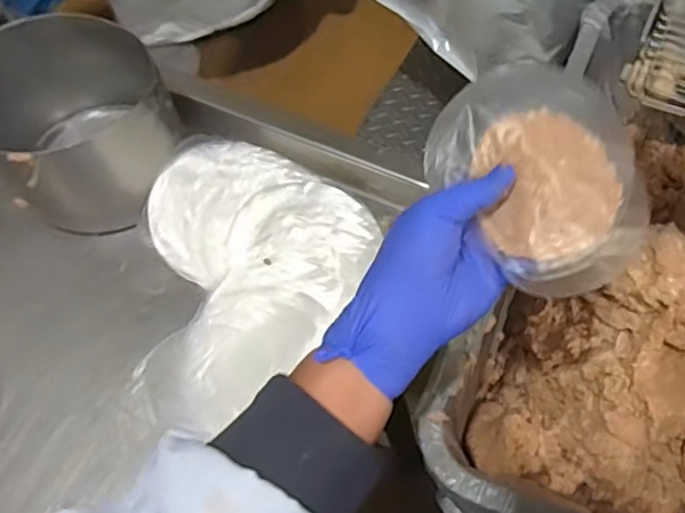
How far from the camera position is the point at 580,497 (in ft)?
1.75

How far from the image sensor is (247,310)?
0.53 meters

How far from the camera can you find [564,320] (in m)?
0.57

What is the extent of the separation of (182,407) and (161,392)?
0.02 m

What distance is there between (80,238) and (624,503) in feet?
1.68

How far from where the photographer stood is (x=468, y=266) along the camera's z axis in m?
0.36

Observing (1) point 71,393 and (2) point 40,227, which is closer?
(1) point 71,393

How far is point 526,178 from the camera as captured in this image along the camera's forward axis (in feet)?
1.19

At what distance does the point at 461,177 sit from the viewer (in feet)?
1.25

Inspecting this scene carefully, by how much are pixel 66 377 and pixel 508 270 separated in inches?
14.31

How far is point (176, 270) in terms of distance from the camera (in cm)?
55.8

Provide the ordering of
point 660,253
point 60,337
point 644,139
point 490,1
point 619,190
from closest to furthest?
point 619,190 → point 660,253 → point 60,337 → point 644,139 → point 490,1

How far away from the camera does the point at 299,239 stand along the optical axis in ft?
1.80

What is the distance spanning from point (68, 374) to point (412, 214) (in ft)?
1.09

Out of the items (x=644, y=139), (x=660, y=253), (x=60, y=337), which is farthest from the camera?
(x=644, y=139)

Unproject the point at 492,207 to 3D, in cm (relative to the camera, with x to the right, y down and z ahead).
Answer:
(9.0, -2.9, 37.2)

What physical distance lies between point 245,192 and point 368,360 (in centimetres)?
26.7

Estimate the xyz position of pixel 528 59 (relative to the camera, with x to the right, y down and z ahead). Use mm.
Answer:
(288, -299, 960)

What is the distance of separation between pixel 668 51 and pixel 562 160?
3.87 inches

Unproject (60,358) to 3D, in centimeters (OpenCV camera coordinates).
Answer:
(-21.0, 8.1, 55.7)

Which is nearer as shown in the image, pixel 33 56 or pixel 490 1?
pixel 33 56

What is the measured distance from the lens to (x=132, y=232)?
0.59 metres

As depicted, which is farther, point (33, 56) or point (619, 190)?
point (33, 56)
